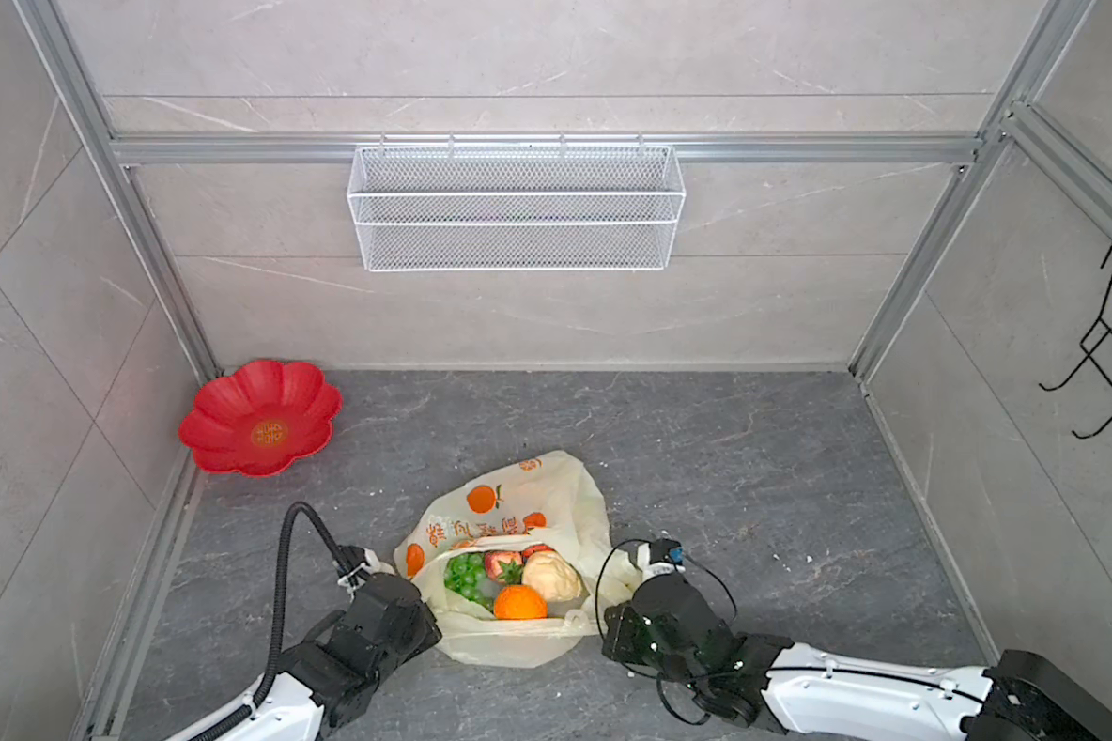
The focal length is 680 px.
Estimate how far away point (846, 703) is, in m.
0.546
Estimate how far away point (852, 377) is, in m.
1.252
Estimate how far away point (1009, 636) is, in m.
0.921
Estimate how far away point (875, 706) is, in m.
0.523
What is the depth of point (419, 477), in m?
1.086
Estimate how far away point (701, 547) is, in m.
1.005
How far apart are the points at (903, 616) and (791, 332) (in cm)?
50.4
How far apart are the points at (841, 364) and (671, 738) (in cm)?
78.3
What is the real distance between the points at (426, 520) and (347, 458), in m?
0.248
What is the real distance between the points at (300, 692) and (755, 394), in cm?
91.1
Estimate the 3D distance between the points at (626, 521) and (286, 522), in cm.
53.9
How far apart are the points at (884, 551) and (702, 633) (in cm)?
49.5
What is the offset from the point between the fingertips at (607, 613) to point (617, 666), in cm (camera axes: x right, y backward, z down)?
1.5, -1.1, 7.2
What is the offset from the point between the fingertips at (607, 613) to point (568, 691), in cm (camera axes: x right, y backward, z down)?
-5.1, 1.3, 9.6
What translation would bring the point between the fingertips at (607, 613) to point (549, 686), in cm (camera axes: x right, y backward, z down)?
-7.4, 0.6, 9.1
